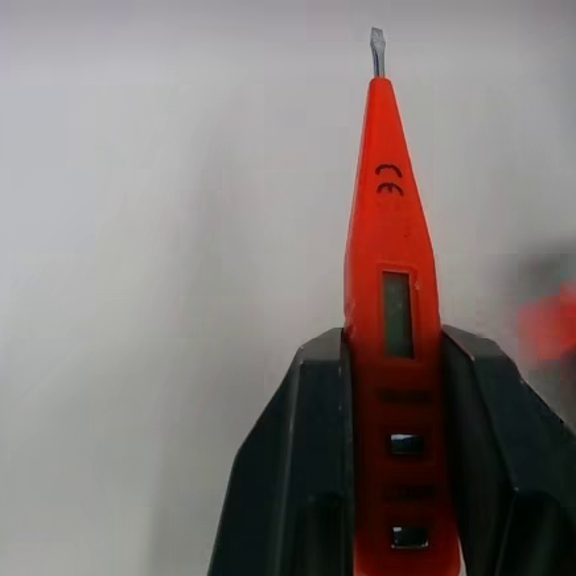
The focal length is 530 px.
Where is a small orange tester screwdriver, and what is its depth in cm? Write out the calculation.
Location: (391, 311)
Endpoints: (345, 312), (438, 308)
Size in pixels = √((438 − 345)² + (312 − 308)²) = 93 px
Real size ≈ 1.5 cm
Depth = focal length × real size ÷ size in pixels = 530 × 1.5 ÷ 93 = 8.5 cm
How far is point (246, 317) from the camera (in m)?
0.131
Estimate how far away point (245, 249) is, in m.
0.143
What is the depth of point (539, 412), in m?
0.068
